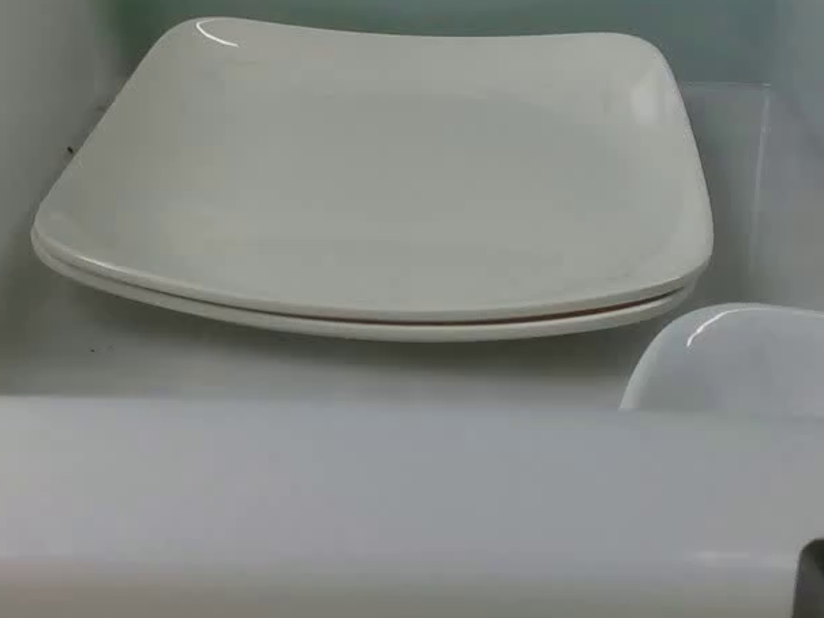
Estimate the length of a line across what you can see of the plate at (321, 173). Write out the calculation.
Real size ≈ 23.3 cm
Edges: (72, 161), (703, 186)
Size in the image = sqrt((703 - 72)^2 + (186 - 161)^2) = 631 px
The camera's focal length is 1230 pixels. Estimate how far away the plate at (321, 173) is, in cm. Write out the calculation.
Distance = focal length * real size / size in the image = 1230 * 23.3 / 631 = 45.4 cm
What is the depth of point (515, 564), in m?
0.14
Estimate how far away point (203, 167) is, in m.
0.48
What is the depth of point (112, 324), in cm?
42.1
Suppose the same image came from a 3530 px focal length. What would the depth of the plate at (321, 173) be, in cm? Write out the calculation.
Distance = focal length * real size / size in the image = 3530 * 23.3 / 631 = 130.3 cm
